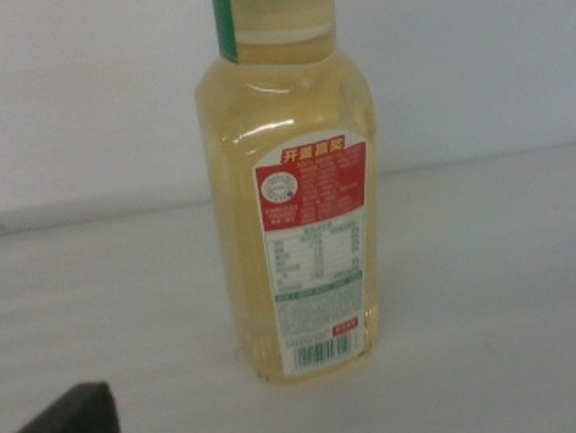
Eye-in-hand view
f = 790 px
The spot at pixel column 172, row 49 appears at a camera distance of 0.41 m.
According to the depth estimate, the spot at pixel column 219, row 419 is 0.35 m from the camera.
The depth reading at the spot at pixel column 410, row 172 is 0.48 m.
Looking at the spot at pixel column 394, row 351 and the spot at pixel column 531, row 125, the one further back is the spot at pixel column 531, row 125.
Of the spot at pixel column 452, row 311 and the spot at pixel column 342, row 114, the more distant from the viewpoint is the spot at pixel column 452, row 311.
